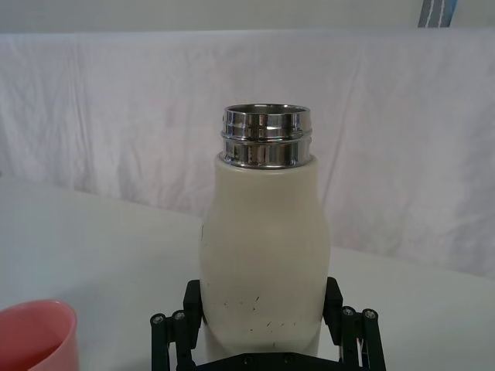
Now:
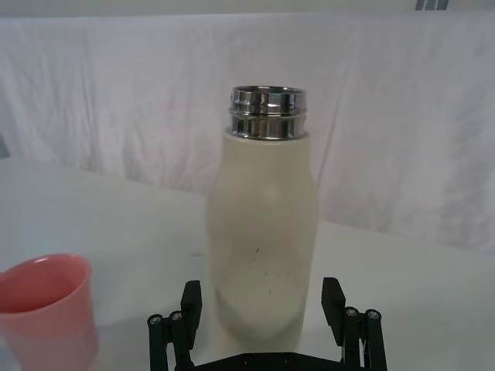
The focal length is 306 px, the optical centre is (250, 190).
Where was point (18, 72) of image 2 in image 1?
[11, 89]
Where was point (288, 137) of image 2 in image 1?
moved
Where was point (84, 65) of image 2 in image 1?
[78, 82]
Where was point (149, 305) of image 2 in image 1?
[145, 349]
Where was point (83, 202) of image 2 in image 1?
[76, 227]
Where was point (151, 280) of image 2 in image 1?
[147, 319]
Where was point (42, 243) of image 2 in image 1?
[29, 275]
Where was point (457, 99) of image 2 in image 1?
[469, 118]
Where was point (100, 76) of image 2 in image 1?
[94, 93]
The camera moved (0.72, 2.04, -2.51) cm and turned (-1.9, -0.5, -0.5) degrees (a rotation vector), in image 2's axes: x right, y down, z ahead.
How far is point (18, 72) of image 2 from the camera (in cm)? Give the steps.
In image 1: (11, 89)
Lens distortion: small
Without the rotation = (11, 89) rotated by (1.9, 0.5, 0.5) degrees = (13, 76)
Parallax in x = 13 - 18 = -5 px, too small to triangulate
Depth by eye ≈ 71.7 cm
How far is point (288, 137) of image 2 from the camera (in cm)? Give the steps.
In image 1: it moved, so can't triangulate
Depth by eye ≈ 14.7 cm
